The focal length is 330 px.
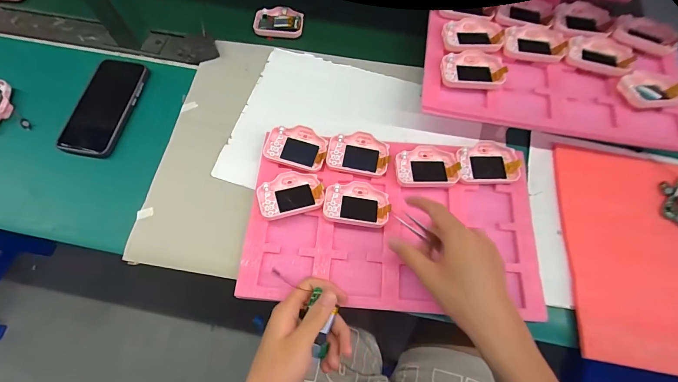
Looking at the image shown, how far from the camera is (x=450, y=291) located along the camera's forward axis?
0.315 meters

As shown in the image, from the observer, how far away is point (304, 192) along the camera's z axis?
44.4 centimetres

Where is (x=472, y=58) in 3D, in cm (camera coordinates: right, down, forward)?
(19.0, -18.9, 46.7)

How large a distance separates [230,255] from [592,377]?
730 mm

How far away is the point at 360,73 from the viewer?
0.537 meters

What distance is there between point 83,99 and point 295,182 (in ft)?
1.161

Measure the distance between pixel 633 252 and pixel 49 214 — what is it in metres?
0.817

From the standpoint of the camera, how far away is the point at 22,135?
480 millimetres

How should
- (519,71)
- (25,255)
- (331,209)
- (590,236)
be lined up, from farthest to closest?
(25,255) → (590,236) → (519,71) → (331,209)

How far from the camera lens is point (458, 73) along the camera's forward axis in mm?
455

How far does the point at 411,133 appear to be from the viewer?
48.4cm

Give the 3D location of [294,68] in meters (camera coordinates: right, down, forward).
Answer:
(-0.073, -0.201, 0.536)

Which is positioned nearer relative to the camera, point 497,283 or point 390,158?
point 497,283

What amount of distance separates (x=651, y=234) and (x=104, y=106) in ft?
2.626

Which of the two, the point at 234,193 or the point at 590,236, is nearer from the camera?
the point at 234,193

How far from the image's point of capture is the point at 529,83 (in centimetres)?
46.6

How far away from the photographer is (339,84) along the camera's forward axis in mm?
540

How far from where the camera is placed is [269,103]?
52.0 cm

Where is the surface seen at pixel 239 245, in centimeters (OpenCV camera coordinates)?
(-13.2, 7.2, 43.5)

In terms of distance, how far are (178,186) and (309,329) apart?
0.900ft

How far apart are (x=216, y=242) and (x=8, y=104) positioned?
39.4cm

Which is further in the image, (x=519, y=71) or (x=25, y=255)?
(x=25, y=255)

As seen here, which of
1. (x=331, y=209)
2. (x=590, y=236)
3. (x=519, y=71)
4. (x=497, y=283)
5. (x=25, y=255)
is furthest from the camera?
(x=25, y=255)
